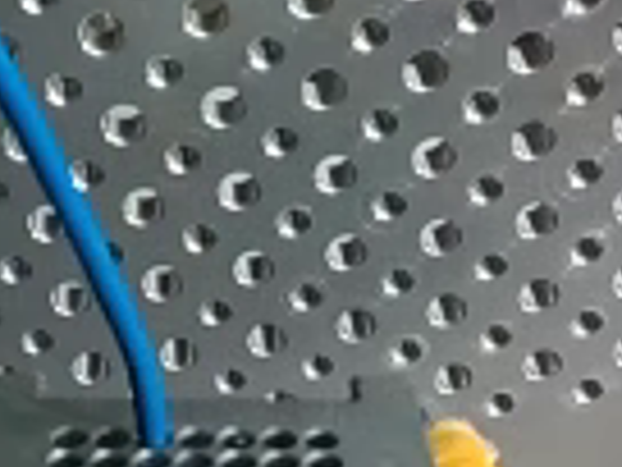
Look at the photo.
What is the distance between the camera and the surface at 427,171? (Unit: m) 0.286
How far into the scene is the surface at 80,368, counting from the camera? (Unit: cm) 30.7
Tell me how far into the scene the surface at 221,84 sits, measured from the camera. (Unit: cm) 26.8
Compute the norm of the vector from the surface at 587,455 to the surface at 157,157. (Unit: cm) 13.3
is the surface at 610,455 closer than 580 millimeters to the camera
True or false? True
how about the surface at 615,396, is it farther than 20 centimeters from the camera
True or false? True
